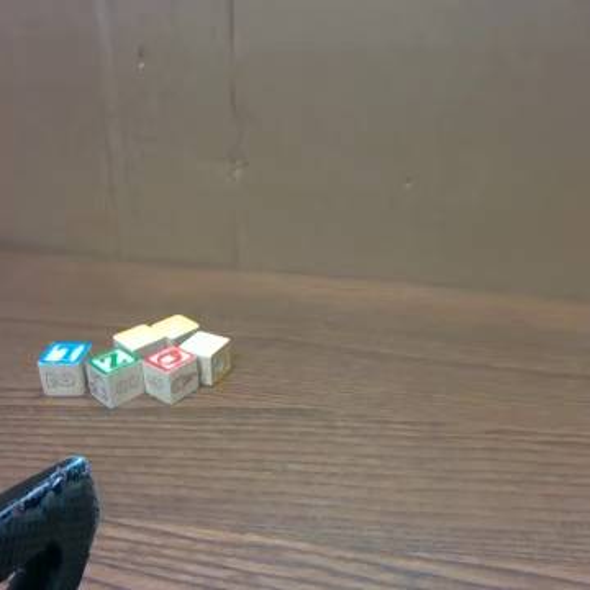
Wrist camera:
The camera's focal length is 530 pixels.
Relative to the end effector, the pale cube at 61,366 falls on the left.
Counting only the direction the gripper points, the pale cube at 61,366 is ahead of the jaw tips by 0.26 m.
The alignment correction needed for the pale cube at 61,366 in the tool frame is 0.22 m to the left and 0.14 m down.
